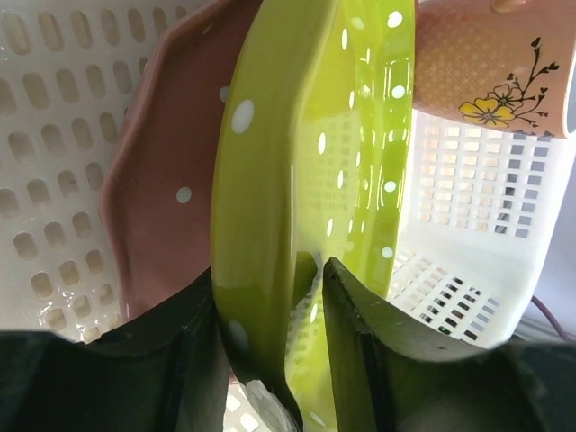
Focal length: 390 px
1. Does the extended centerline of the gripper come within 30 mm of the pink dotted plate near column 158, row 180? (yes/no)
no
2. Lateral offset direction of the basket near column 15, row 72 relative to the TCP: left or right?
left
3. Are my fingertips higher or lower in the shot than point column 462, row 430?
higher
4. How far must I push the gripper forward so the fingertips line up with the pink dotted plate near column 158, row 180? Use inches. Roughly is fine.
1 in
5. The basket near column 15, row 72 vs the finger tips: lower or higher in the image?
higher
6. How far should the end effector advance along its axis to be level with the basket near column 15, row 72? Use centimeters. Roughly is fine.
3 cm
